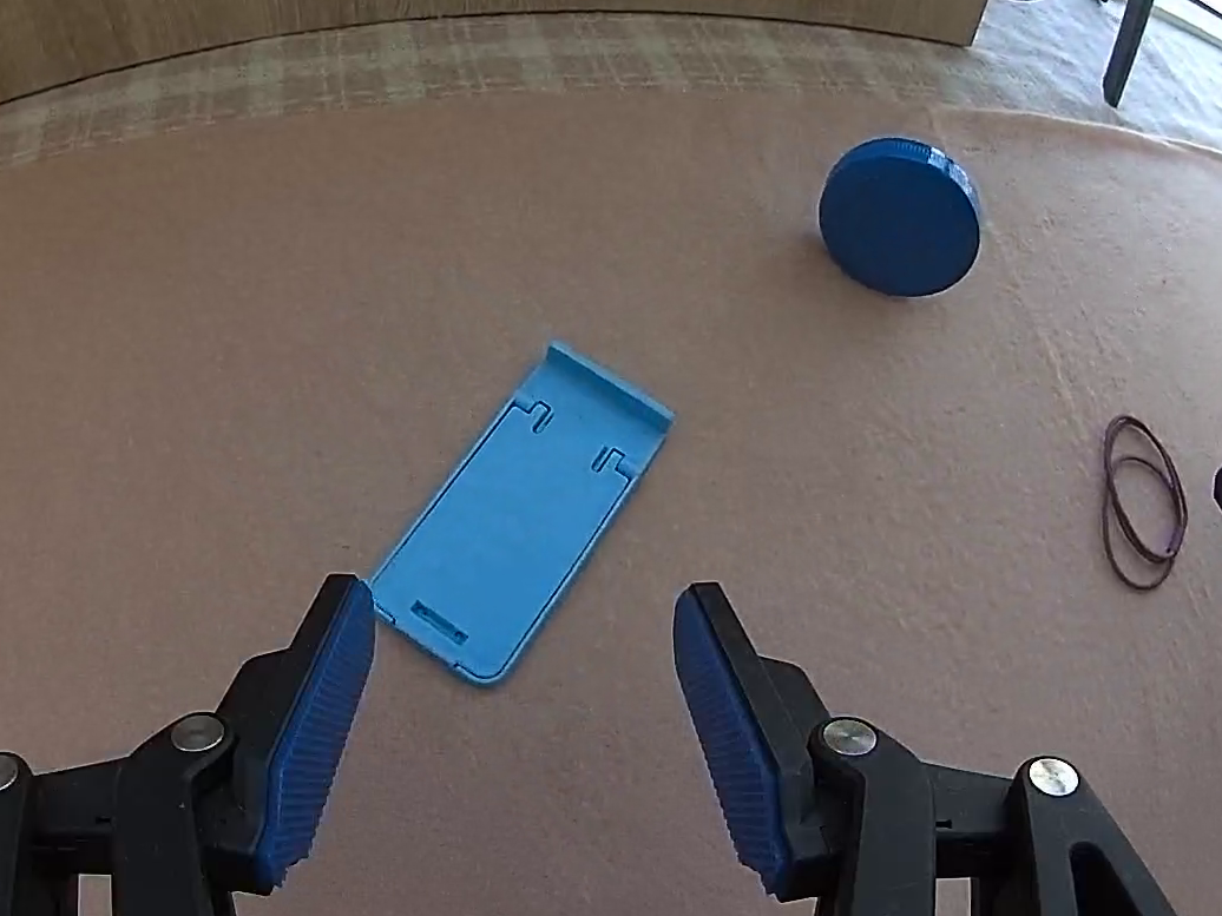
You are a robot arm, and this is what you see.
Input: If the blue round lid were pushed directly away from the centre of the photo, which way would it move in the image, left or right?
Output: right
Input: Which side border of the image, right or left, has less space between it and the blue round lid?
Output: right
